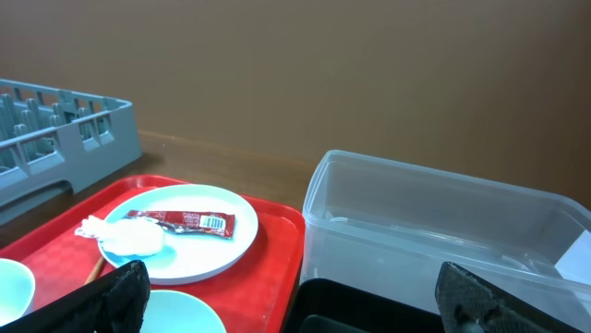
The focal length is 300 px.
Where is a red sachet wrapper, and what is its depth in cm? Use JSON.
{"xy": [181, 222], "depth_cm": 37.6}
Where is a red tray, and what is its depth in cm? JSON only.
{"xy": [247, 292], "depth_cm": 31.1}
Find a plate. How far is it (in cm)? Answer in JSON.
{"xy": [196, 255], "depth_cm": 34.3}
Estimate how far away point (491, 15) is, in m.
0.46
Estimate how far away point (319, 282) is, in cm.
28.3
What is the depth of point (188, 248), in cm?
35.3
